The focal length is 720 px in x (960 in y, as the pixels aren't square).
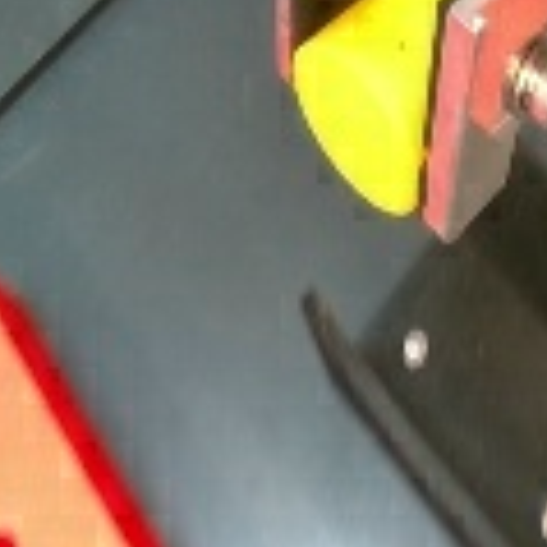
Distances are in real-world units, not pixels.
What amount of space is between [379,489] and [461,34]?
210mm

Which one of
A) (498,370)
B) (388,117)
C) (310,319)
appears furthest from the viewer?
(498,370)

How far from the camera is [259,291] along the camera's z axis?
33.7 cm

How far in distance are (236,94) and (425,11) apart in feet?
0.76

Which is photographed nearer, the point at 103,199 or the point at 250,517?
the point at 250,517

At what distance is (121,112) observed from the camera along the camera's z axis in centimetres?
38.4

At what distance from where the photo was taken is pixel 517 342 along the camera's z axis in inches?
11.66

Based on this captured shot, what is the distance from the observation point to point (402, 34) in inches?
5.73

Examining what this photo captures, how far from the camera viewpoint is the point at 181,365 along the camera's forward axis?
33.5 cm

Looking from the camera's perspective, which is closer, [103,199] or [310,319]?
[310,319]

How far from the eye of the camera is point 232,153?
362 millimetres

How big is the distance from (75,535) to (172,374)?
7.9cm

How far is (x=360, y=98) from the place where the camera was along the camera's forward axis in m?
0.14

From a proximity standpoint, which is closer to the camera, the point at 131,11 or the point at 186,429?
the point at 186,429

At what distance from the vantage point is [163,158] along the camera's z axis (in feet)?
1.21

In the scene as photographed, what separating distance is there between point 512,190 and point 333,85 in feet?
0.56

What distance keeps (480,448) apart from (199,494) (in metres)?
0.12

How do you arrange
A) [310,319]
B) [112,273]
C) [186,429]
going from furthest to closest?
[112,273] → [186,429] → [310,319]

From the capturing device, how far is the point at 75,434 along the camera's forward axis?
30.1 cm

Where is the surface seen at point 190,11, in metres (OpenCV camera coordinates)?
(-0.044, -0.107, 0.394)

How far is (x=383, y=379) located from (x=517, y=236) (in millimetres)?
73

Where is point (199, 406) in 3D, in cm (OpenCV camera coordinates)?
(-3.2, 4.5, 32.7)

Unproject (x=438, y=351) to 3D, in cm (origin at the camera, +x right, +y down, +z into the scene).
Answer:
(7.1, 2.5, 30.3)
